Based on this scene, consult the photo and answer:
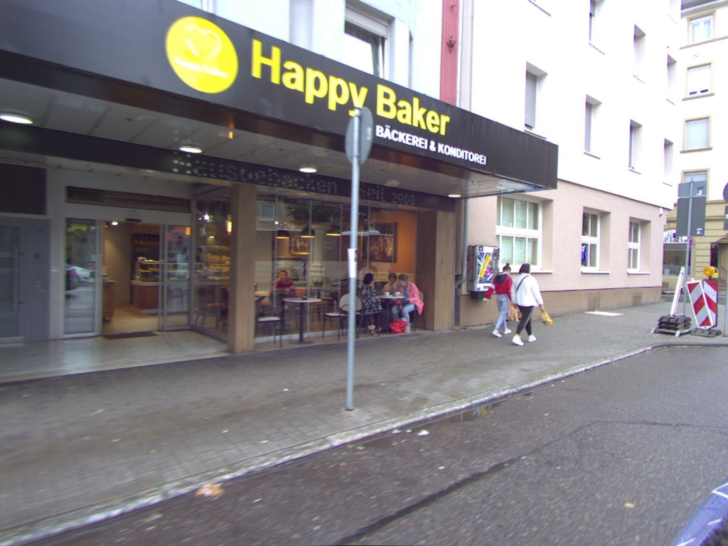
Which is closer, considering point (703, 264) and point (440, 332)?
point (440, 332)

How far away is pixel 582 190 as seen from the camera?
14.0 metres

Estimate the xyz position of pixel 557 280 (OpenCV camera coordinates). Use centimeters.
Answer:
(567, 23, 1318)

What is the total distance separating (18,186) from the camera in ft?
24.9

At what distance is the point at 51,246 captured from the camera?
7920mm

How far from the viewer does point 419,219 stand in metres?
10.4

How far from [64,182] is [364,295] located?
5773mm

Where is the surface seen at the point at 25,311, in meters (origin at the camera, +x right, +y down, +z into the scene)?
(-5.79, 0.64, 7.75)

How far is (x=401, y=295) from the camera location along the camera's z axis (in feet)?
31.0

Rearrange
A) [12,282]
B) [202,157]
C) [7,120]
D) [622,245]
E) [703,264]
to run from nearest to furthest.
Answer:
[7,120]
[202,157]
[12,282]
[622,245]
[703,264]

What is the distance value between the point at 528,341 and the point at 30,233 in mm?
9335

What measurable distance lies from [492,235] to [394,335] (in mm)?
3859

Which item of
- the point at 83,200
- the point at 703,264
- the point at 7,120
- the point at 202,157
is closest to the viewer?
the point at 7,120

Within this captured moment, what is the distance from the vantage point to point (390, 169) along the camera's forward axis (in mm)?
7433

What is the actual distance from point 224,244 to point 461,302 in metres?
8.91

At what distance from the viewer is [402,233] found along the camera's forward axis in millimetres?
11472

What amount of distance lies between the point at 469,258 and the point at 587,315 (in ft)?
16.5

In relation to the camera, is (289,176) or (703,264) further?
(703,264)

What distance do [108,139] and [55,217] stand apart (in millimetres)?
3120

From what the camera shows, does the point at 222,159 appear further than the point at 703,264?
No

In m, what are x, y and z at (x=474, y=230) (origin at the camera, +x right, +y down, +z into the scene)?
(2.64, -0.96, 10.66)

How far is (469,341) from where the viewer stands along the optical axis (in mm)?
8862

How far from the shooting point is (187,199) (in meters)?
9.55
